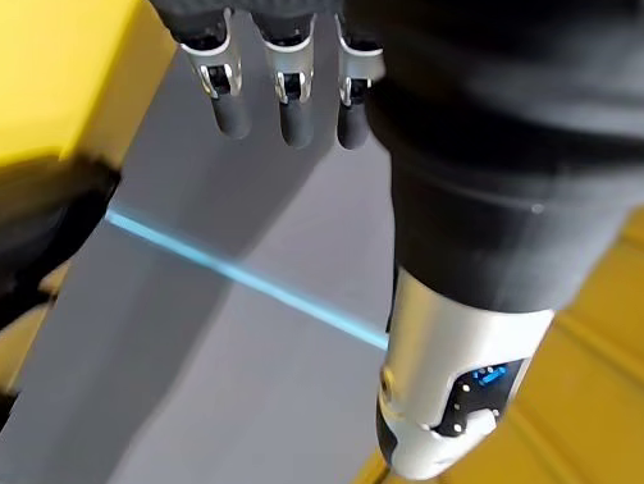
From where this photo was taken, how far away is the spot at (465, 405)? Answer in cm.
Depth: 8.8 centimeters.
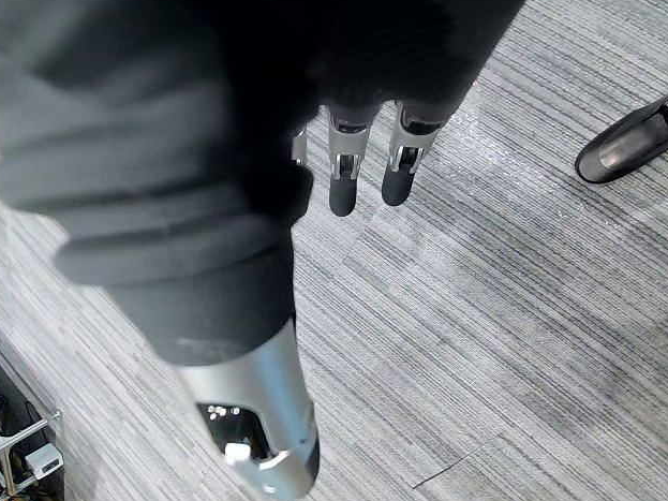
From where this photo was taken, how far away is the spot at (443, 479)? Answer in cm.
Depth: 65.7 centimeters.
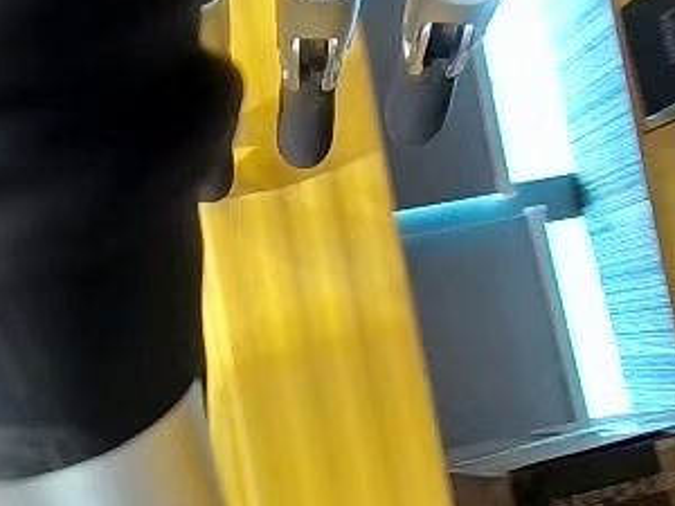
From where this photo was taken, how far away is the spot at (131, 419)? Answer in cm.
Depth: 8.2 centimeters.
